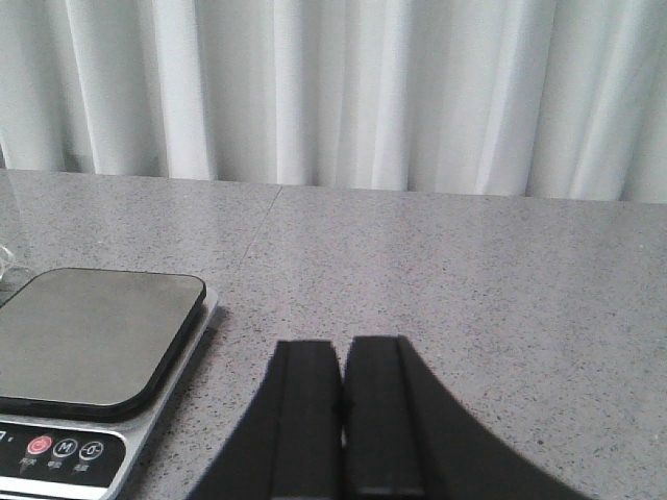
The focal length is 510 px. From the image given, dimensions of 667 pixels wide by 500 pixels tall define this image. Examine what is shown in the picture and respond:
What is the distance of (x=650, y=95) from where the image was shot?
63.2 centimetres

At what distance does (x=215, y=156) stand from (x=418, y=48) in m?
0.306

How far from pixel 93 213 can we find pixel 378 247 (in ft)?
1.094

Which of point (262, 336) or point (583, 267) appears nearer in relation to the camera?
point (262, 336)

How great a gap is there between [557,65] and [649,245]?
240mm

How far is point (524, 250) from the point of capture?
539 mm

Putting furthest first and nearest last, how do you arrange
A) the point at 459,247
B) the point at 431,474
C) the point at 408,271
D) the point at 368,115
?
the point at 368,115
the point at 459,247
the point at 408,271
the point at 431,474

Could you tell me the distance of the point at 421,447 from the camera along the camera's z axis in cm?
7.5

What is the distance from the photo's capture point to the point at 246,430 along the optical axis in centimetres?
7.8

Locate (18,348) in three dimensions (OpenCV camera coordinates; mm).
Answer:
(-197, 70, 327)

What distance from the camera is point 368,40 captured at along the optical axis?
63.3 cm

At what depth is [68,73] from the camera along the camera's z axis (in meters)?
0.719

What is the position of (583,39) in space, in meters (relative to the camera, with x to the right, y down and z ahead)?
(0.297, -0.233, 0.607)

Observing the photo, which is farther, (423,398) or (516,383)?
(516,383)

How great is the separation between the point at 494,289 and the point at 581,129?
0.304m

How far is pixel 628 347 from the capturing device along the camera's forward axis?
1.305ft

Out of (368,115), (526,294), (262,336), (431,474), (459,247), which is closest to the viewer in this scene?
(431,474)

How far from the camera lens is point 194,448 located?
304mm

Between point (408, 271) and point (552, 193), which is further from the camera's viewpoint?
point (552, 193)

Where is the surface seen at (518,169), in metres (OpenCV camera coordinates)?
(0.247, -0.090, 0.676)

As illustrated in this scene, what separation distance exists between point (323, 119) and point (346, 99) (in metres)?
0.041

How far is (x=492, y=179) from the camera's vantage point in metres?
0.678

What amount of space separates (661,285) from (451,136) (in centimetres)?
30.4
